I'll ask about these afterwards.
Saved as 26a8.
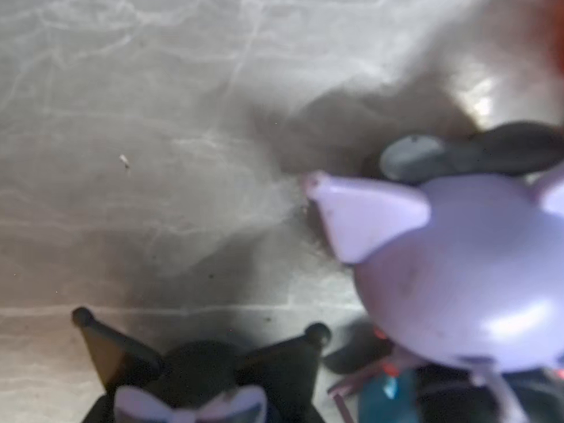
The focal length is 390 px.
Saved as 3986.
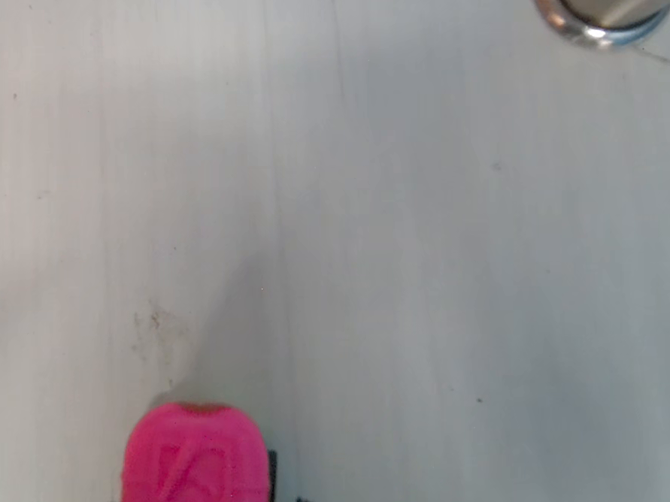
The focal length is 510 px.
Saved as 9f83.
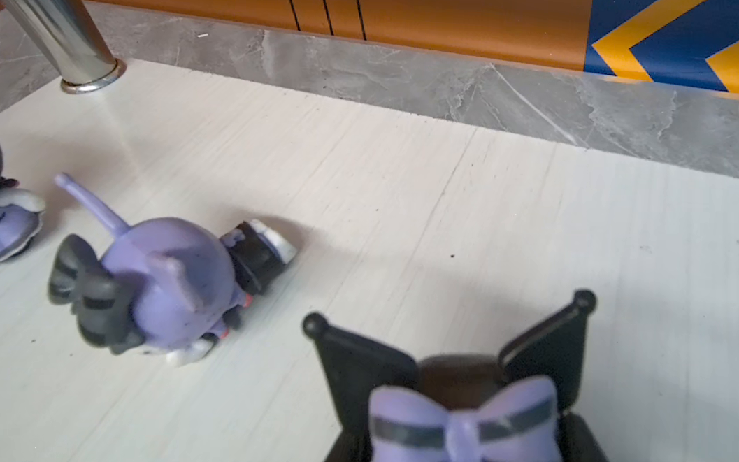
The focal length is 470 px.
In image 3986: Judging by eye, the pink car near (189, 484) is eight centimetres from the camera.
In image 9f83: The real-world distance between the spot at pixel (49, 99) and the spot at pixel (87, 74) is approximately two centimetres.
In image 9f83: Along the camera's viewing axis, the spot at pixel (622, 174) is sixteen centimetres out.
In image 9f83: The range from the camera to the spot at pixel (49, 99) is twenty-seven centimetres.
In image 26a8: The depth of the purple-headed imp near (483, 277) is six centimetres.
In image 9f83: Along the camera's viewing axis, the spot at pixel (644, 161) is seventeen centimetres out.
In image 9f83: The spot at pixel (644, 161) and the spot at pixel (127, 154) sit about twenty-two centimetres from each other.
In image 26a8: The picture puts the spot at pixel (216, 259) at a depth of nine centimetres.
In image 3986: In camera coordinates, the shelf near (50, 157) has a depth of eleven centimetres.
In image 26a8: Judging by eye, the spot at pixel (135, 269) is nine centimetres from the camera.
